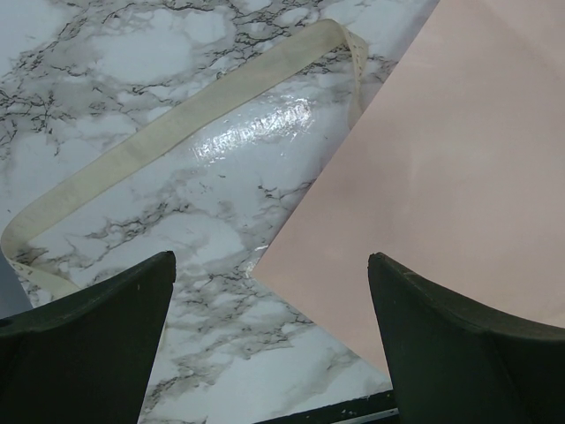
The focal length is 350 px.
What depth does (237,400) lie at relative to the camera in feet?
1.102

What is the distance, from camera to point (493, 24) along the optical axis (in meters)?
0.250

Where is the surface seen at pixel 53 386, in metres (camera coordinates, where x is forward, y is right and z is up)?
(0.072, -0.049, -0.036)

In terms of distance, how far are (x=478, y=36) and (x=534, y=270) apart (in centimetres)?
19.5

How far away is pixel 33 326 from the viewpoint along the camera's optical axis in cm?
7.2

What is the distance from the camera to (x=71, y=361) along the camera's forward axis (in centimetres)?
7.8

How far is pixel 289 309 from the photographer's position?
12.27 inches

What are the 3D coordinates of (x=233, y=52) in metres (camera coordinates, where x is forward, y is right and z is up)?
(0.267, -0.040, 0.127)

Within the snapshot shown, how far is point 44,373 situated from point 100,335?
0.067ft

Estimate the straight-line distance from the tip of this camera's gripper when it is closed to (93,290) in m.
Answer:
0.070

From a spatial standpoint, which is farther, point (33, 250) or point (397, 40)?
point (33, 250)

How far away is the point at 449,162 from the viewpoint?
275 mm

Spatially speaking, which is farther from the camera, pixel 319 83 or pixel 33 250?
pixel 33 250

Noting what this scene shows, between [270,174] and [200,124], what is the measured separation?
0.226 ft

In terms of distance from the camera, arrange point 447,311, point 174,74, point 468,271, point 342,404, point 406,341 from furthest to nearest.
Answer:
point 342,404, point 468,271, point 174,74, point 406,341, point 447,311

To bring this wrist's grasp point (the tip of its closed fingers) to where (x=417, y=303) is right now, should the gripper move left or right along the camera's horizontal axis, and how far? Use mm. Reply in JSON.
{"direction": "right", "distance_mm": 43}

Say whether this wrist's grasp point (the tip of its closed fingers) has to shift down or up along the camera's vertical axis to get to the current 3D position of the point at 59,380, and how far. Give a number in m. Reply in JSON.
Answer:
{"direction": "down", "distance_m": 0.017}

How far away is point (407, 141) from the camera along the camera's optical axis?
0.273 meters

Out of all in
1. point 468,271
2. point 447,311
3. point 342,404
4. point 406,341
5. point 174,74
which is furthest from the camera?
point 342,404

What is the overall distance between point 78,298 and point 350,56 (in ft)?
0.810

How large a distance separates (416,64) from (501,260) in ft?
0.578

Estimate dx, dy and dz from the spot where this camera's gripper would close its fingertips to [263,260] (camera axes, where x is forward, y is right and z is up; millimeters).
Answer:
(152, -12, -19)

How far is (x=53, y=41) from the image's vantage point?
273 millimetres

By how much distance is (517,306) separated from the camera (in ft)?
0.976

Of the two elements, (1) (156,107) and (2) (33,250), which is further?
(2) (33,250)

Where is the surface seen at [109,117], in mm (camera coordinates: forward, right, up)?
(283, -145, 82)

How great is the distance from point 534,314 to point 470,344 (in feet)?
0.974
